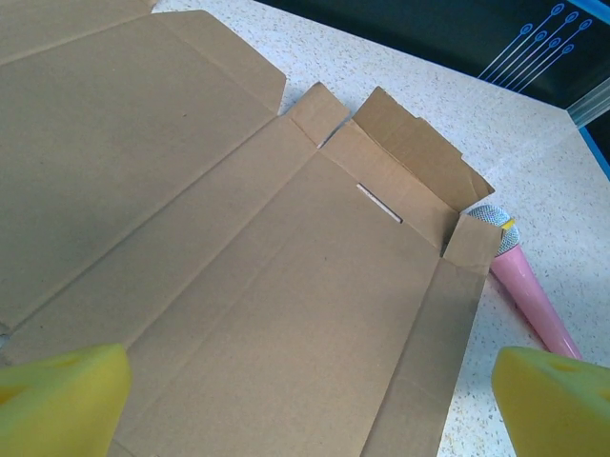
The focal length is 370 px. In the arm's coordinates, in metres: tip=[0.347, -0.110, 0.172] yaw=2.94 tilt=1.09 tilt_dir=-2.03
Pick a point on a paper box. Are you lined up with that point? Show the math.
Paper box: pixel (239, 239)
Where the gripper would land if lowered straight down: (188, 415)
Gap right in the image ≈ 0.016 m
Gap up in the image ≈ 0.123 m
Image right, in the arm's axes = (cos(yaw), sin(yaw)) = (cos(2.94), sin(2.94)) = (-0.980, 0.200)
Image up, in the arm's axes = (-sin(yaw), cos(yaw)) = (-0.200, -0.980)
Move = gap right × image right + gap up × image up = 0.016 × (-0.980, 0.200) + 0.123 × (-0.200, -0.980) = (-0.040, -0.117) m
Target = tip + move = (0.347, -0.110) + (-0.040, -0.117) = (0.307, -0.227) m
Length of the move = √((-0.040)² + (-0.117)²) = 0.124 m
Lined up (within 0.02 m)? 0.124 ≥ 0.02, so no
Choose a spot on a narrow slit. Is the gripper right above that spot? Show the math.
Narrow slit: pixel (379, 203)
Where the gripper would land if lowered straight down: (188, 415)
Gap right in the image ≈ 0.150 m
Gap up in the image ≈ 0.198 m
Image right, in the arm's axes = (cos(yaw), sin(yaw)) = (cos(2.94), sin(2.94)) = (-0.980, 0.200)
Image up, in the arm's axes = (-sin(yaw), cos(yaw)) = (-0.200, -0.980)
Move = gap right × image right + gap up × image up = 0.150 × (-0.980, 0.200) + 0.198 × (-0.200, -0.980) = (-0.187, -0.164) m
Target = tip + move = (0.347, -0.110) + (-0.187, -0.164) = (0.160, -0.274) m
Length of the move = √((-0.187)² + (-0.164)²) = 0.249 m
Lined up (within 0.02 m)? 0.249 ≥ 0.02, so no
